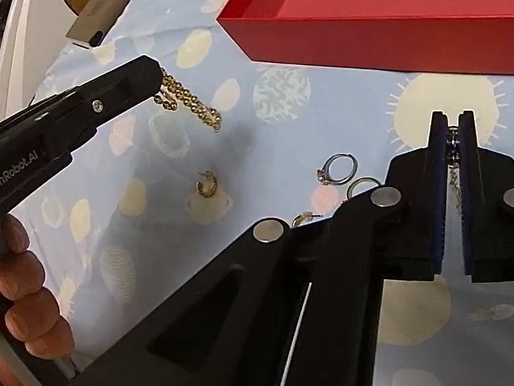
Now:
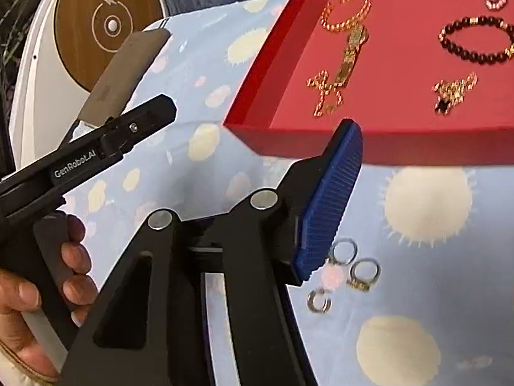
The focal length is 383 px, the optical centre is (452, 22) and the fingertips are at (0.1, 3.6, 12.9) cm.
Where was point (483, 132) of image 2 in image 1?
out of view
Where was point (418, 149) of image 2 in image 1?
[439, 49]
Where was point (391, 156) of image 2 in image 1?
[406, 60]
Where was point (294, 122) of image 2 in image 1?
[300, 14]
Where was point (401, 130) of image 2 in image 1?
[423, 17]
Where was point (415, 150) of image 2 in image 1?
[436, 50]
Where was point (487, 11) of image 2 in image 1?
out of view
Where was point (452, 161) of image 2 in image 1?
[477, 68]
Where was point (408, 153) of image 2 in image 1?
[427, 56]
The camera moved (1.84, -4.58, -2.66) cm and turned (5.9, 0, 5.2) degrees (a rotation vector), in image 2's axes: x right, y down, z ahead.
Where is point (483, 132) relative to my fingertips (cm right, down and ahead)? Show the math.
Match in image 1: out of view, so can't triangulate
Depth by eye ≈ 20.7 cm
Right of the camera ≈ 1.7 cm
Down from the camera ≈ 6.1 cm
Offset = (right, down, depth) - fingertips = (1.7, 6.1, 20.7) - (0.1, 3.6, 12.9) = (1.6, 2.5, 7.8) cm
If I closed now, would that point be between the fingertips? no
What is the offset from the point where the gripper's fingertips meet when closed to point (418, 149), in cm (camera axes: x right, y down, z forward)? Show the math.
Match in image 1: (439, 49)
Lens distortion: too large to triangulate
Depth by eye ≈ 23.2 cm
Right of the camera ≈ -2.1 cm
Down from the camera ≈ 8.0 cm
Offset = (right, down, depth) - fingertips = (-2.1, 8.0, 23.2) - (0.1, 3.6, 12.9) = (-2.2, 4.4, 10.3) cm
If I closed now, would that point be between the fingertips? no
